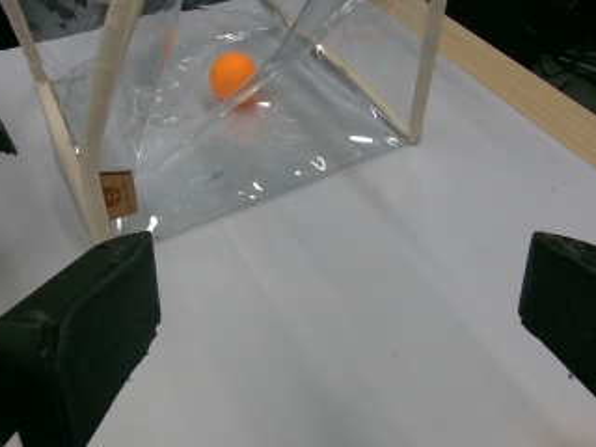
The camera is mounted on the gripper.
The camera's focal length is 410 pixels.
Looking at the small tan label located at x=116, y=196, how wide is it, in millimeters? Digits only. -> 16
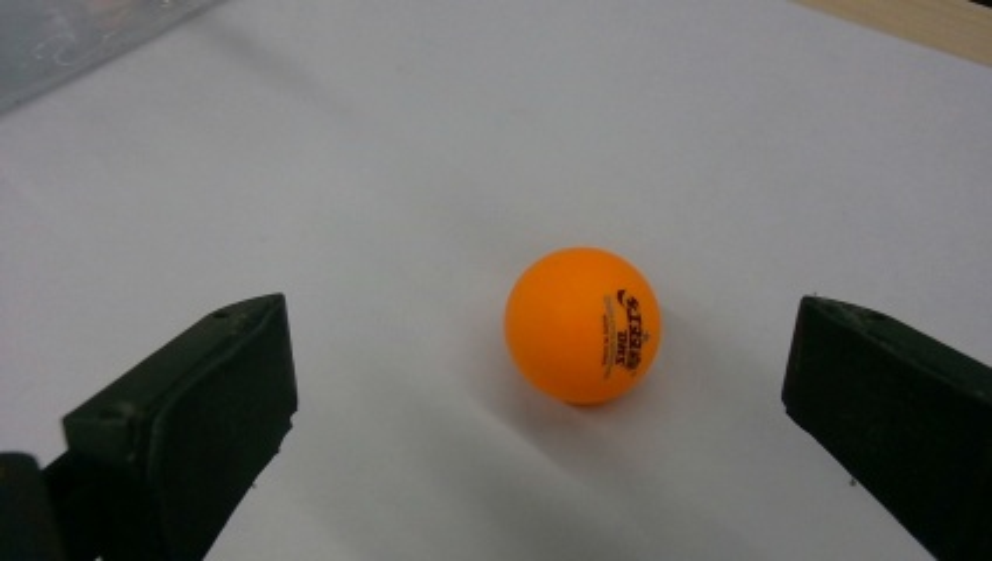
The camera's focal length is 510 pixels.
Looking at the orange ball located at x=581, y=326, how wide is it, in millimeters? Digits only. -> 37
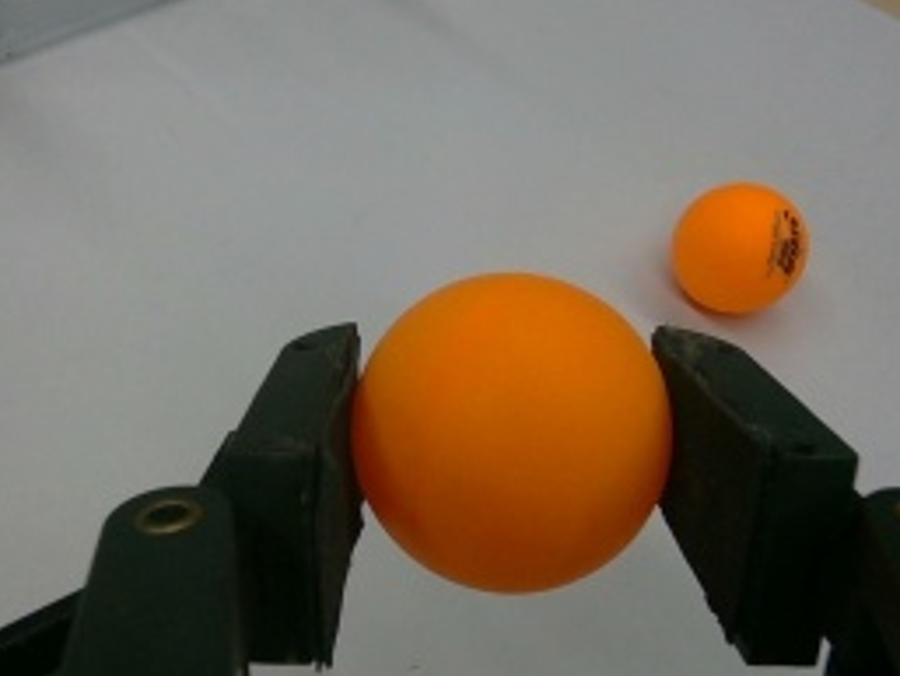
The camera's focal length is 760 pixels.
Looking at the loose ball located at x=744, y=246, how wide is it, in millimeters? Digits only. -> 38
